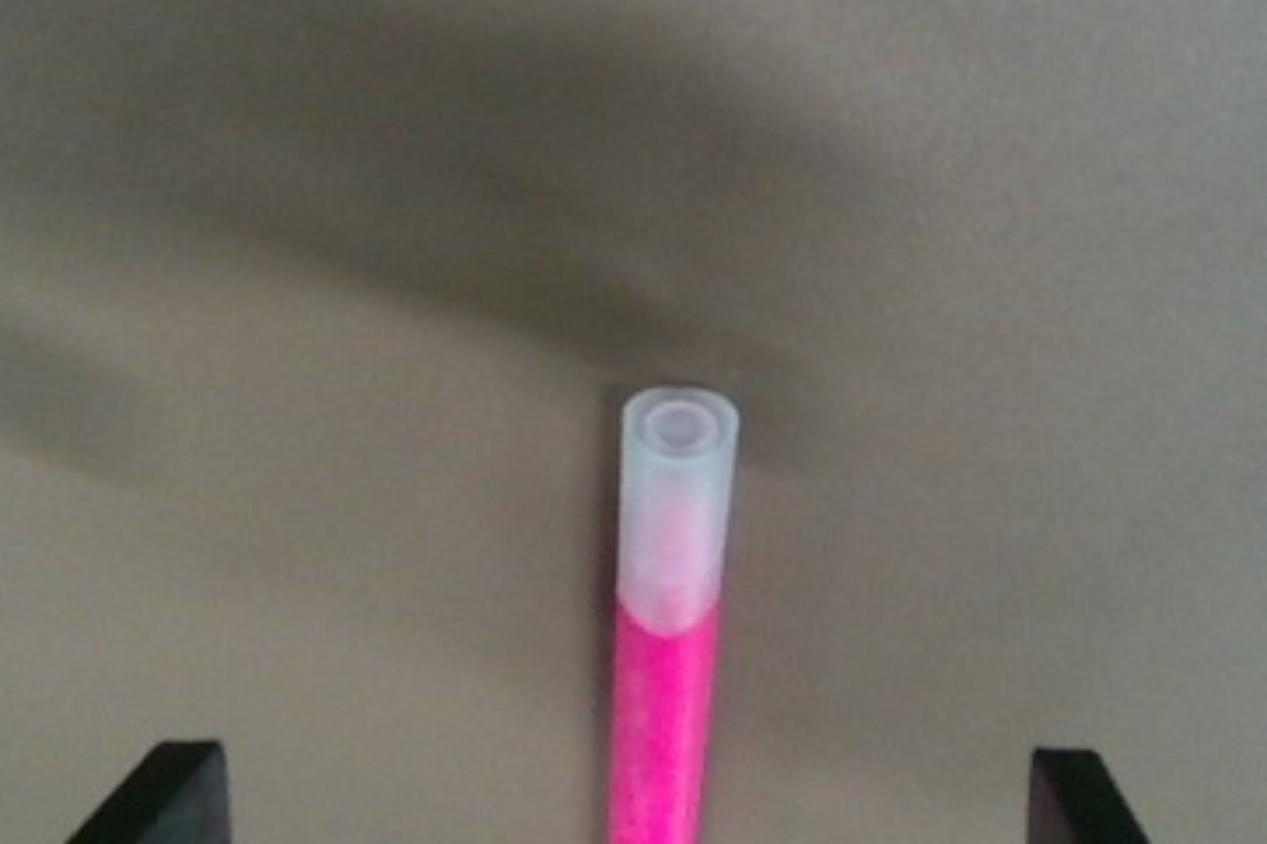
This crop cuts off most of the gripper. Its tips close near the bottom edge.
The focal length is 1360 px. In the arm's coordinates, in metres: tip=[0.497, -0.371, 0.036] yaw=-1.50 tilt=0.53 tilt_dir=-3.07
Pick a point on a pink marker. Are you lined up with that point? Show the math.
Pink marker: pixel (677, 453)
Going straight down, the gripper lands at: (639, 602)
Gap right in the image ≈ 0.006 m
Gap up in the image ≈ 0.027 m
Image right, in the arm's axes = (cos(yaw), sin(yaw)) = (cos(-1.50), sin(-1.50)) = (0.071, -0.997)
Image up, in the arm's axes = (-sin(yaw), cos(yaw)) = (0.997, 0.071)
Move = gap right * image right + gap up * image up = 0.006 * (0.071, -0.997) + 0.027 * (0.997, 0.071) = (0.027, -0.004) m
New position = tip + move = (0.497, -0.371) + (0.027, -0.004) = (0.524, -0.375) m
Distance to move = sqrt(0.027^2 + (-0.004)^2) = 0.027 m
Lined up (within 0.02 m)? 0.027 >= 0.02, so no
